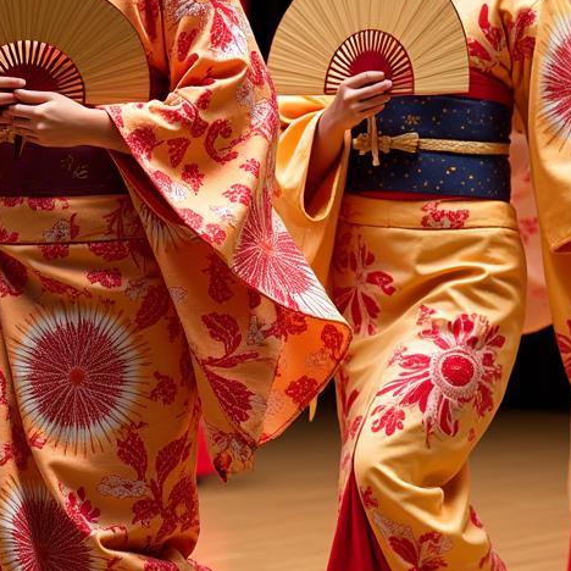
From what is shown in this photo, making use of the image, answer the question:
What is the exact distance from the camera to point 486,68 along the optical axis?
316cm

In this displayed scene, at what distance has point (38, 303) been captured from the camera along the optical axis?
8.20ft

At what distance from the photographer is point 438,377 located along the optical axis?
3031mm

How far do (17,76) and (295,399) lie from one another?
26.4 inches

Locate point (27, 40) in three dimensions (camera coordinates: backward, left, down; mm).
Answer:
(-2445, 327, -310)

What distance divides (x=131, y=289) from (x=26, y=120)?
0.88ft

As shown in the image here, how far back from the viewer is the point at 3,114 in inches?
94.8

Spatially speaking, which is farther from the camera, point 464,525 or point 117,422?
point 464,525

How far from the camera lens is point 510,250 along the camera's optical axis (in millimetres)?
3167

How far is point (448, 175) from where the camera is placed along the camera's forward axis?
3.13m

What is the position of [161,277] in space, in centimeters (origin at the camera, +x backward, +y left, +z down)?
(-253, 16, -1)

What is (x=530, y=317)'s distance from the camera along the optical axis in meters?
3.76

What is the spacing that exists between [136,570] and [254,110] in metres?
0.62

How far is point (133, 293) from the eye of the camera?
251cm

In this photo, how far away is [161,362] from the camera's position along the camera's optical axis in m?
2.54

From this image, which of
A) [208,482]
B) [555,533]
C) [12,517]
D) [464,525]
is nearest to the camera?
[12,517]

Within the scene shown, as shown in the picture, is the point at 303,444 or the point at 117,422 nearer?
the point at 117,422

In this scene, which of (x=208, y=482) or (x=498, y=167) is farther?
(x=208, y=482)

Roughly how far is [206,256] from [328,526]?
2870 millimetres

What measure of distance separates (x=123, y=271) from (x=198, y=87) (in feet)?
0.85

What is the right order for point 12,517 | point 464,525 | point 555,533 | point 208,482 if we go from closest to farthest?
point 12,517, point 464,525, point 555,533, point 208,482

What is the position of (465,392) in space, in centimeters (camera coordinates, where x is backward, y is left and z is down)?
(-306, -29, 17)

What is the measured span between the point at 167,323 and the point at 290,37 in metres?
0.81
